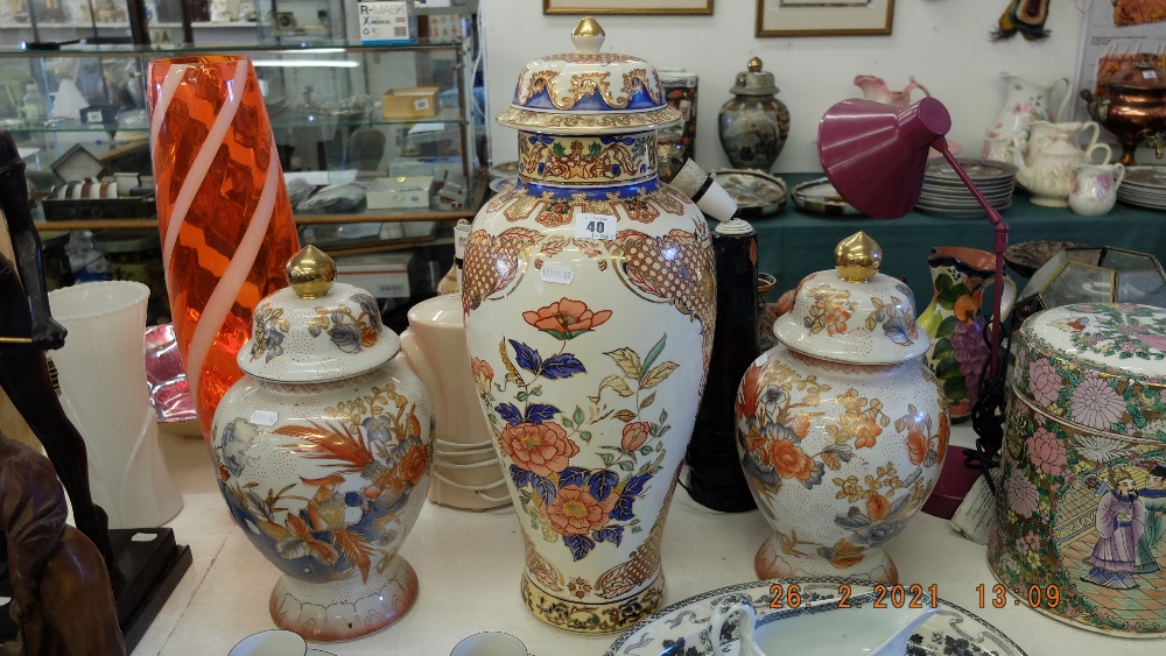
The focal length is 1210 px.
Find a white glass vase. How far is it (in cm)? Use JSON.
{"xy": [114, 400], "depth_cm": 123.4}
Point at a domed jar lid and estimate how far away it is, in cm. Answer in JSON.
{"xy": [588, 91], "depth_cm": 104.1}
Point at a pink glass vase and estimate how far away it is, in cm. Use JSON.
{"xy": [217, 213], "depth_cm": 121.8}
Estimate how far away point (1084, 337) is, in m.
1.10
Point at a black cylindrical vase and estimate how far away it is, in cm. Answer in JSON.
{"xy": [725, 373], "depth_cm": 126.5}
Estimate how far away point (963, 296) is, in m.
1.38
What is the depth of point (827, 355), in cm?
109.1
